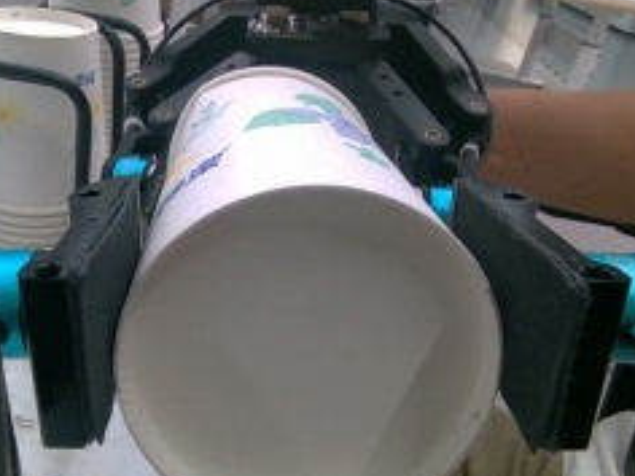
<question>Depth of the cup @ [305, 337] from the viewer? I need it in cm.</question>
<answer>~8.2 cm.</answer>
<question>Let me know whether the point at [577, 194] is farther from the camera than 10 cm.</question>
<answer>Yes.</answer>
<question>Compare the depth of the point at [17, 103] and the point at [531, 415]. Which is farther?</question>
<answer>The point at [17, 103].</answer>
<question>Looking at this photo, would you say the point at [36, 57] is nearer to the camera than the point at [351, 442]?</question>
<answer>No.</answer>
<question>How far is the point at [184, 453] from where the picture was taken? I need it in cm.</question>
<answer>~8.3 cm.</answer>
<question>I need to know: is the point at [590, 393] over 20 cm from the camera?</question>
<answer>No.</answer>
